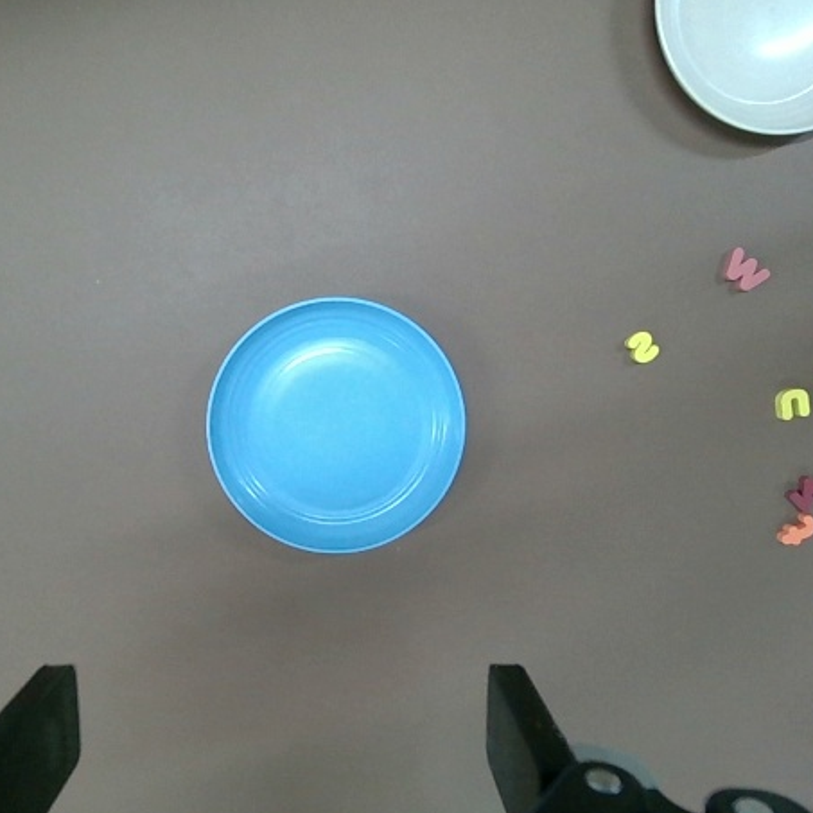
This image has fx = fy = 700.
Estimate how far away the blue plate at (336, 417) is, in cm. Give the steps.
Physical span ≈ 19.7 cm
Opposite edges: (207, 425), (463, 425)
Span in pixels = 463 - 207 = 256 px
Depth = focal length · physical span / span in pixels = 700 · 19.7 / 256 = 53.9 cm
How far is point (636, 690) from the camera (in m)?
0.59
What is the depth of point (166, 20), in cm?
51.5
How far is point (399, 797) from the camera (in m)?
0.60
